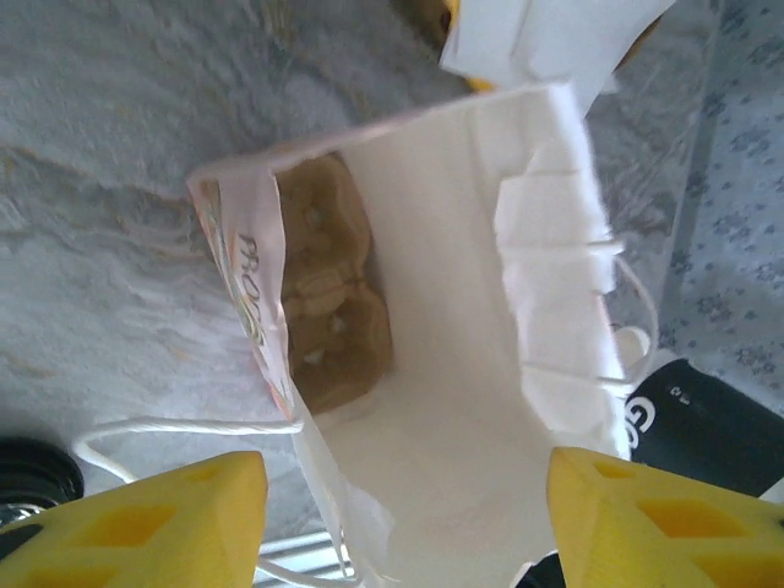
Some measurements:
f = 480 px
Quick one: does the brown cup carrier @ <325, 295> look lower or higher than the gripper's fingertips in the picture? Higher.
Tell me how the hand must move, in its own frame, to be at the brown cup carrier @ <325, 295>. 2.4 in left, 3.5 in down, 10.5 in forward.
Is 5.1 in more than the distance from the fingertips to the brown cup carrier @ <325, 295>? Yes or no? No.
